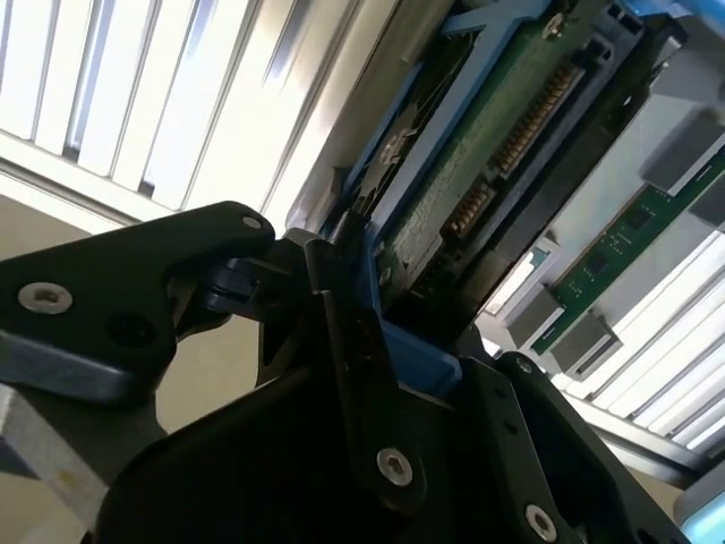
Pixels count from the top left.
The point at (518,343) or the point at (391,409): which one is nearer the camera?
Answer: The point at (391,409)
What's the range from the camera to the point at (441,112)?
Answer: 13.0 cm
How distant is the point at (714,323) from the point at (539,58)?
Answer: 26.7 cm
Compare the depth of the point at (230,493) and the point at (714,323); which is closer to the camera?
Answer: The point at (230,493)
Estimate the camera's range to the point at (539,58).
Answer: 10.0 cm
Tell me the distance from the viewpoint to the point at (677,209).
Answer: 21.5 cm
